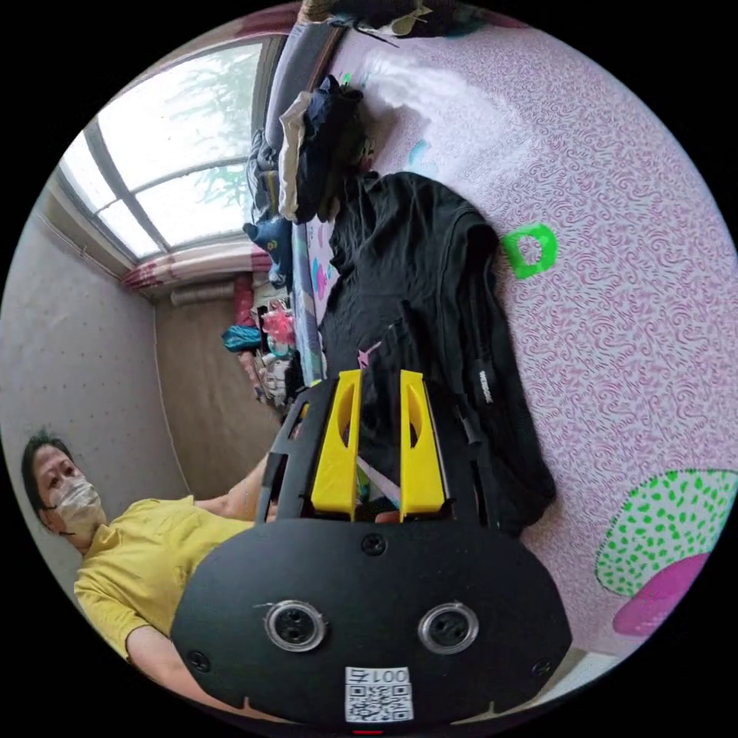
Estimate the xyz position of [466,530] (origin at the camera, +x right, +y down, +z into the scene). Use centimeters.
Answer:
(2.5, 4.1, 4.5)

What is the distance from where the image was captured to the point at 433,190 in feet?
0.570

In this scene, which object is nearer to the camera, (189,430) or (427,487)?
(427,487)

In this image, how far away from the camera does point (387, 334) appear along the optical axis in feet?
1.073

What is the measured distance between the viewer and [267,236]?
1.041 meters

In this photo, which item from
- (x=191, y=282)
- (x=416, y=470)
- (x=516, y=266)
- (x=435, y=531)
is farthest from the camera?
(x=191, y=282)

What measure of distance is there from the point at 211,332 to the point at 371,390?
3.343 meters

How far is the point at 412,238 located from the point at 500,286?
0.136 meters

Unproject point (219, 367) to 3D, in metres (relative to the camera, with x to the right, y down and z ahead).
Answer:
(-2.220, -0.121, 2.717)

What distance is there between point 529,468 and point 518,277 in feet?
0.493

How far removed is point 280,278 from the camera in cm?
123.7

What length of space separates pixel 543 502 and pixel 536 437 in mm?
52

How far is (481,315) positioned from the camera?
0.166 metres

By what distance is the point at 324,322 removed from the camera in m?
0.764

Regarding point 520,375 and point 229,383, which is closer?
point 520,375

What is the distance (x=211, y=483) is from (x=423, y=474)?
13.114 ft

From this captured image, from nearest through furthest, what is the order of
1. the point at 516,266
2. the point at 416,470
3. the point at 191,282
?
the point at 416,470 → the point at 516,266 → the point at 191,282

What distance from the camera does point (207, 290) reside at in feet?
8.058

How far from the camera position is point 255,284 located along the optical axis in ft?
8.231

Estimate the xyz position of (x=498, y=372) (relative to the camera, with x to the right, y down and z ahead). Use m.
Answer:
(0.105, -0.002, 0.160)

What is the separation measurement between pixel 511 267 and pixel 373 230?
25.9 centimetres

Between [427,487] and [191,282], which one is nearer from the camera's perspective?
[427,487]

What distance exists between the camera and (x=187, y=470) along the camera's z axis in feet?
8.173
